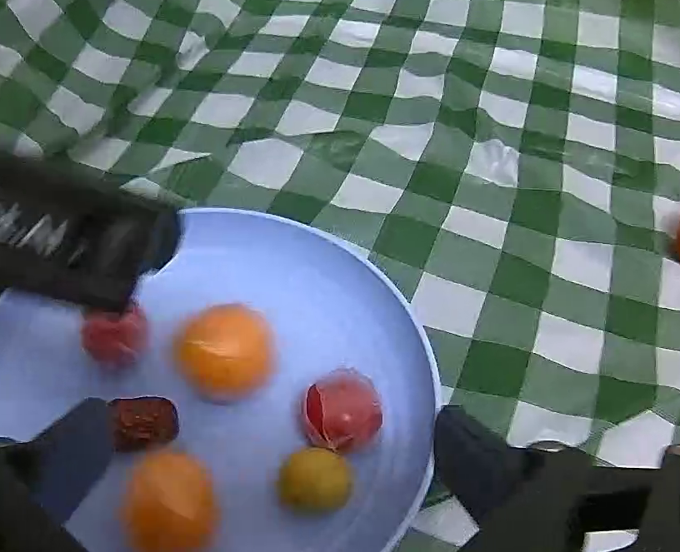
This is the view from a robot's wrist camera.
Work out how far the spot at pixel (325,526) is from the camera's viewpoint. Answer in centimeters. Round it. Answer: 21cm
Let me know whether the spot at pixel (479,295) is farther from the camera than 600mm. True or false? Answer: false
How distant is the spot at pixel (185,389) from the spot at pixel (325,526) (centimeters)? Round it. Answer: 8cm
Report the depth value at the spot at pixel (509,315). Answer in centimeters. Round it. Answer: 29cm
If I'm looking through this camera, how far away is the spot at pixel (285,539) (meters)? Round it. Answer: 0.21m
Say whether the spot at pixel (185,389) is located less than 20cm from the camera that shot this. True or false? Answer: false
